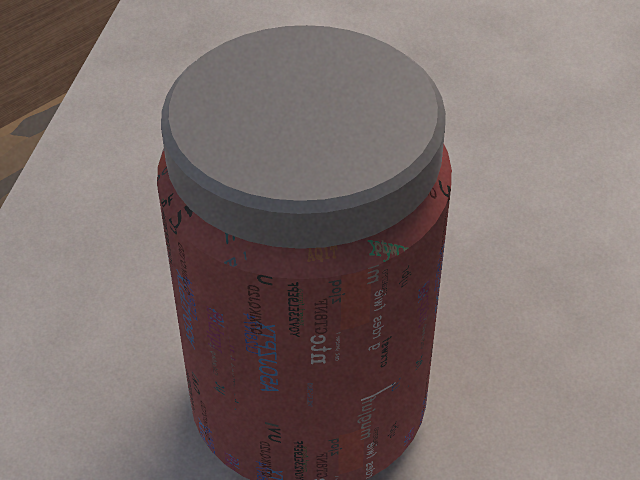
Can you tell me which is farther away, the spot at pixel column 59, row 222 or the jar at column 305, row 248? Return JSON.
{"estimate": "spot at pixel column 59, row 222"}
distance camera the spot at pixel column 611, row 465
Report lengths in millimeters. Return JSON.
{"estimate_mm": 330}
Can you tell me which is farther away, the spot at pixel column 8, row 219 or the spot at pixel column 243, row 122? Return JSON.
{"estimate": "spot at pixel column 8, row 219"}
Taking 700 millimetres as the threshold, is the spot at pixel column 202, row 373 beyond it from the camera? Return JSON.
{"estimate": false}
